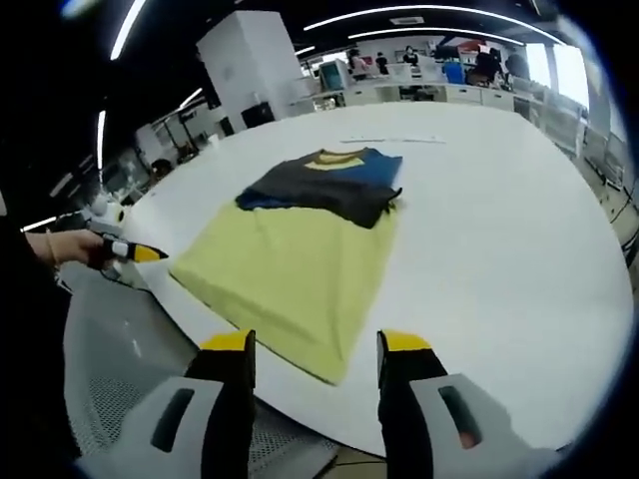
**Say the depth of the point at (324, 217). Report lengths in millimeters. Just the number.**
312

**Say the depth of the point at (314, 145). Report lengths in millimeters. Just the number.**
596

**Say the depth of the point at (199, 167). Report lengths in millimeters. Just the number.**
1007

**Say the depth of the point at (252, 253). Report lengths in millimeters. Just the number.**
301

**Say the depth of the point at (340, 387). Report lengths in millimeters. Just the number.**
146

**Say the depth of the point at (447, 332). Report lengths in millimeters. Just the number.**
148

